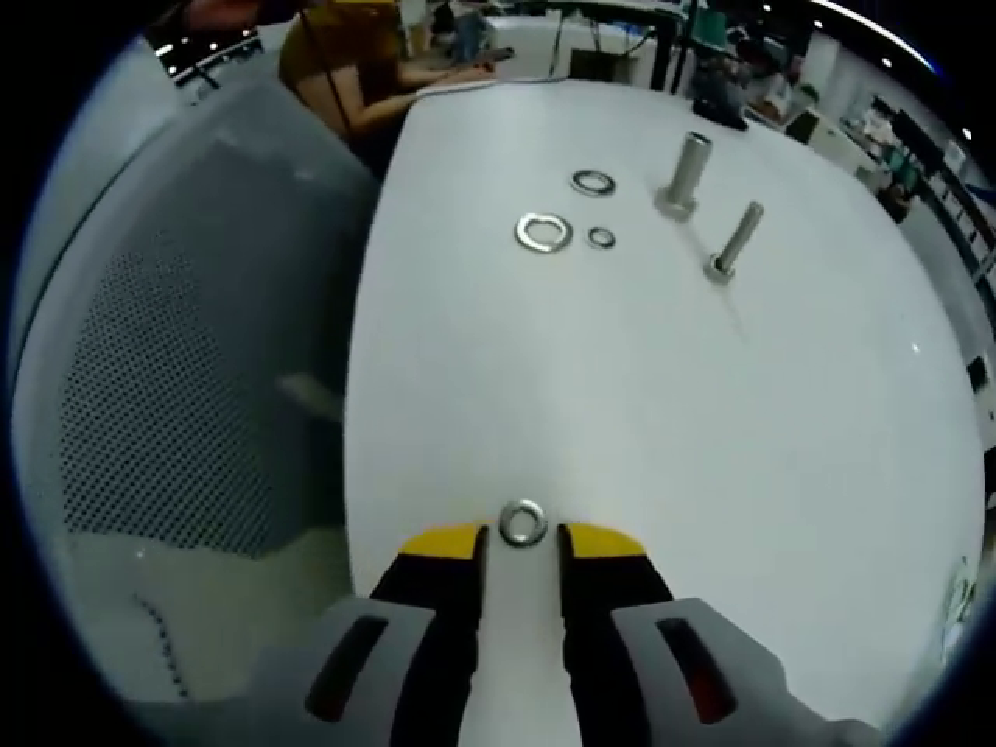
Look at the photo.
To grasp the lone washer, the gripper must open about 19 mm.
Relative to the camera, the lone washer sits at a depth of 124 mm.
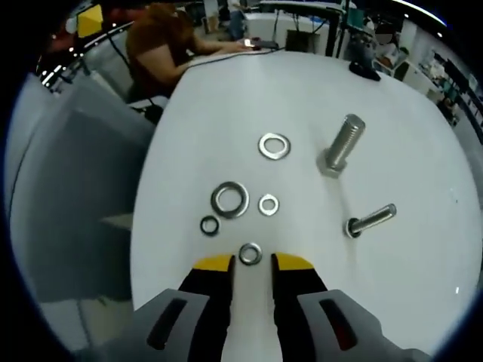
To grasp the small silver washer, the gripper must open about 19 mm.
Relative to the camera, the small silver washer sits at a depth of 125 mm.
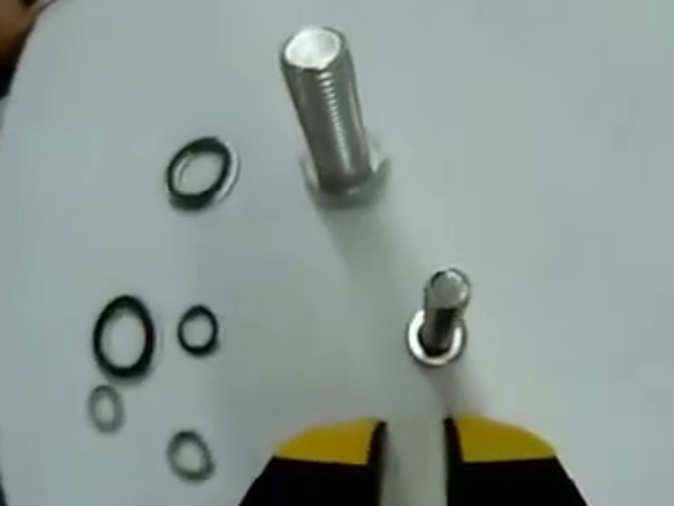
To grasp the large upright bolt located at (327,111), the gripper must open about 18 mm.
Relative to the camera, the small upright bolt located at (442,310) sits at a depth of 91 mm.
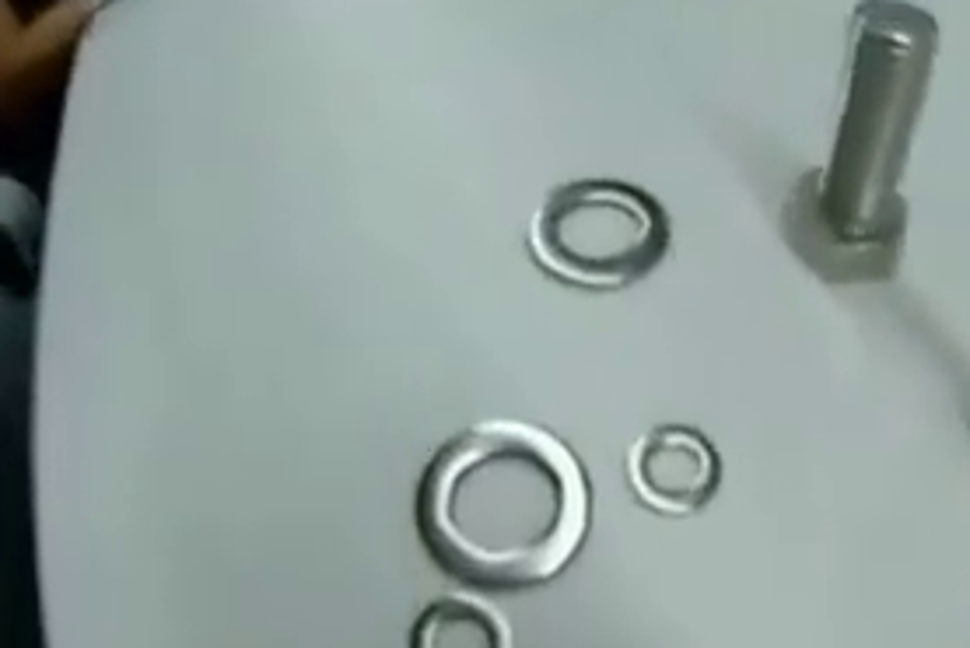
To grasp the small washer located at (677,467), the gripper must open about 19 mm.
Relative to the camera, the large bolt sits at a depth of 141 mm.
